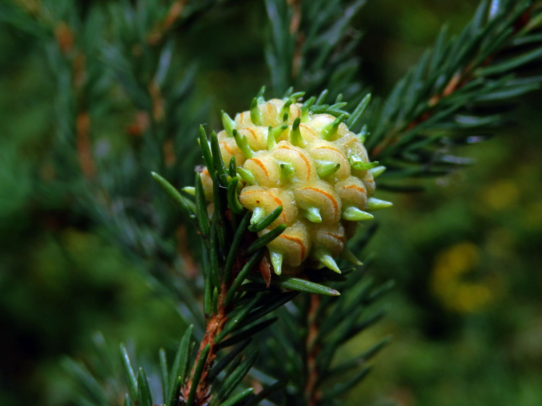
In camera coordinates, the brown twig near <443, 94> has a depth of 0.117m.
The depth at the green pointed tip of gall near <355, 214> is 0.083m.
